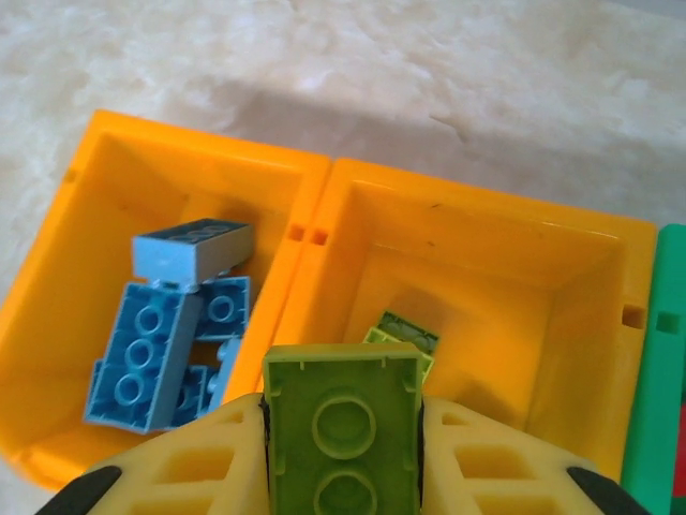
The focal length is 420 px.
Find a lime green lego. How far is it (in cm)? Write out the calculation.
Location: (344, 402)
Edges: (270, 428), (418, 428)
Size in the image = 418 - 270 = 148 px
True size ~ 2.7 cm
Depth = focal length * true size / size in the image = 420 * 2.7 / 148 = 7.7 cm
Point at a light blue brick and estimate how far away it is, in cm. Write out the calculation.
Location: (225, 295)
Edges: (222, 279), (222, 340)
Size in the image = 340 - 279 = 61 px
True size ~ 3.2 cm
Depth = focal length * true size / size in the image = 420 * 3.2 / 61 = 22.0 cm
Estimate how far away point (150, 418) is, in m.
0.18
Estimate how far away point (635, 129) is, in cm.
23.4
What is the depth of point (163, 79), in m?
0.30
